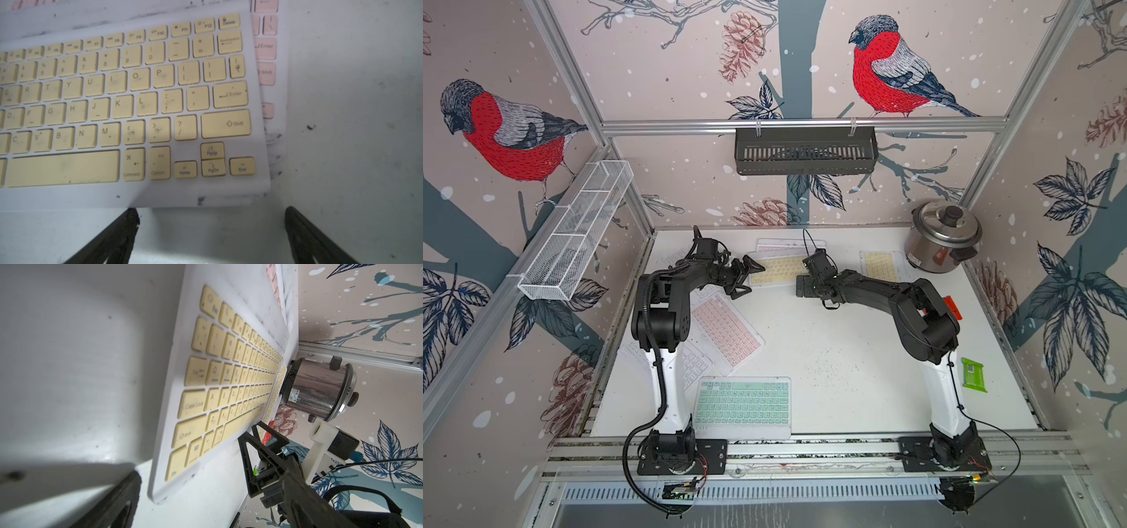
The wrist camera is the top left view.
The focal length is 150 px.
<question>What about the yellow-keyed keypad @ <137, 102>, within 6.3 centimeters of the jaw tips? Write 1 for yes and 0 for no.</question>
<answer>0</answer>
